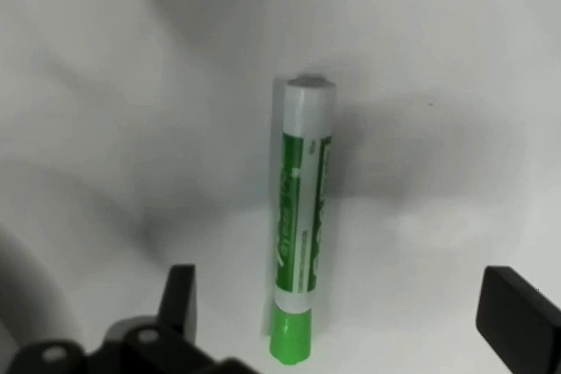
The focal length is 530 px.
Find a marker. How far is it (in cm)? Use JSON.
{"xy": [308, 90], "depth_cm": 18.2}
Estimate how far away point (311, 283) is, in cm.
21.7
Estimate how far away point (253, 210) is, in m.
0.22
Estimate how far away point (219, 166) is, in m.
0.21
